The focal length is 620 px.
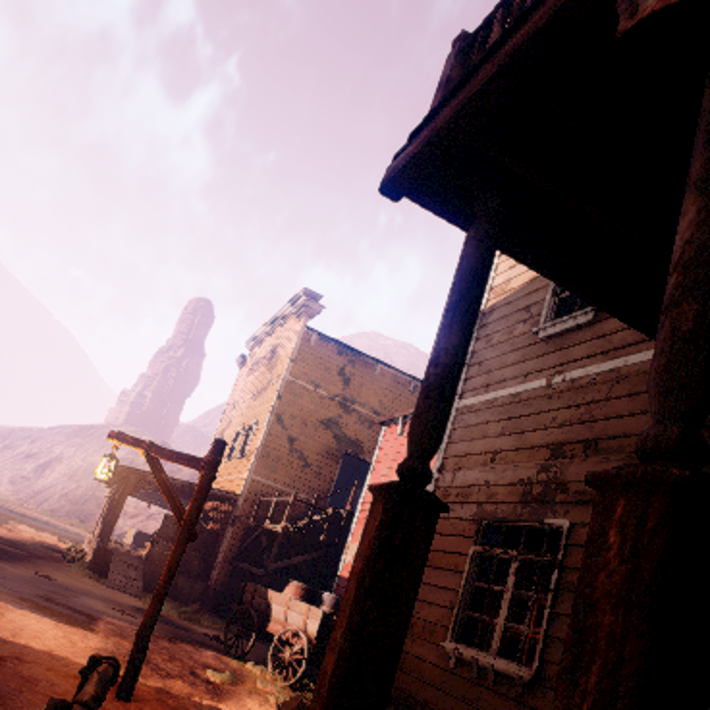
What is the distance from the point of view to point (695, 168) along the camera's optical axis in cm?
254

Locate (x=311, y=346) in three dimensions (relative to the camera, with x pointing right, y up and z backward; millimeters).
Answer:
(-1748, 258, -24033)

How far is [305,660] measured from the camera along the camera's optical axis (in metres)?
11.6

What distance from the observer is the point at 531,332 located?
26.9ft

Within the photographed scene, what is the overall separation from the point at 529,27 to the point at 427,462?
87.2 inches

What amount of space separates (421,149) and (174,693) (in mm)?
7829

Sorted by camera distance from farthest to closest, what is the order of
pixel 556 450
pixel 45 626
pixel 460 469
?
pixel 45 626, pixel 460 469, pixel 556 450

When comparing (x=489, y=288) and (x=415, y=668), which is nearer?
(x=415, y=668)

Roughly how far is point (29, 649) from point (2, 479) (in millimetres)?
74103

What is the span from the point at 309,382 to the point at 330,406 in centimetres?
122

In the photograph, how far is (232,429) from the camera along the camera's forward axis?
91.8 ft

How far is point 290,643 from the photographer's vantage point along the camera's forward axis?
476 inches

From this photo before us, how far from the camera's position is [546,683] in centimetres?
542

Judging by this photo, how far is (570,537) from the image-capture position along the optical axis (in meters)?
6.00

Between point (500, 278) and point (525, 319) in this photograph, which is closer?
point (525, 319)

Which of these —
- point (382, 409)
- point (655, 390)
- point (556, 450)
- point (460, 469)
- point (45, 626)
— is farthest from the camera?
point (382, 409)

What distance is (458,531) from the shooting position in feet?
24.9

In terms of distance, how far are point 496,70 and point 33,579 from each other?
14.8m

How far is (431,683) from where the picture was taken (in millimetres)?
6707

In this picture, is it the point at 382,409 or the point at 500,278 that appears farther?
the point at 382,409

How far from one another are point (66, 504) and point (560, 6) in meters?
67.9

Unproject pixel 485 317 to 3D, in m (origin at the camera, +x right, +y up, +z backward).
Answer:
(1.87, 0.51, -9.42)

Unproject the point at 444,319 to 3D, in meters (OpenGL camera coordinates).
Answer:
(0.53, 0.20, -3.90)
